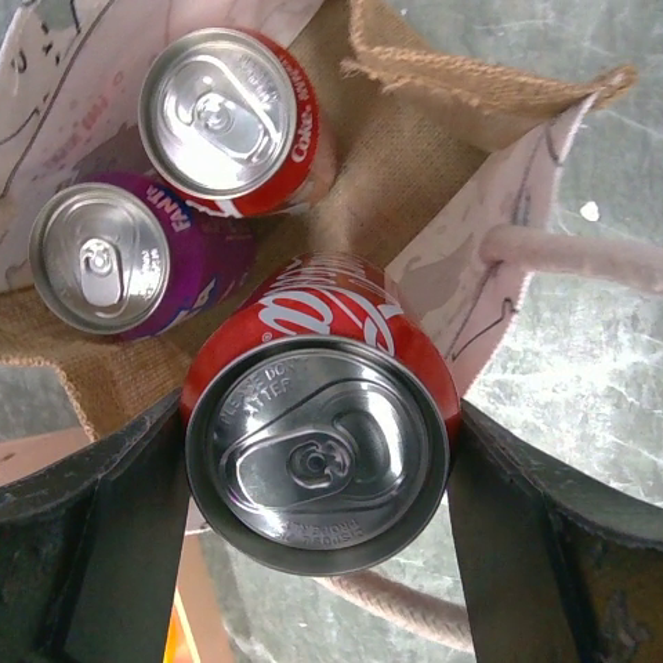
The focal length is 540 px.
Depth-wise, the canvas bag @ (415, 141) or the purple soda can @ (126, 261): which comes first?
Of the two, the canvas bag @ (415, 141) and the purple soda can @ (126, 261), the one nearest the camera is the purple soda can.
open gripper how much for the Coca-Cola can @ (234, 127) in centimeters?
A gripper closing on the Coca-Cola can @ (234, 127) needs an opening of about 6.2 cm.
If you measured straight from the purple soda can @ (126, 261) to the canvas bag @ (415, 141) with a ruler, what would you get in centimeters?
The direct distance between the purple soda can @ (126, 261) and the canvas bag @ (415, 141) works out to 16.3 cm.
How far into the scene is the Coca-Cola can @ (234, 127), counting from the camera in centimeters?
The distance from the camera to the Coca-Cola can @ (234, 127) is 17.9 cm.
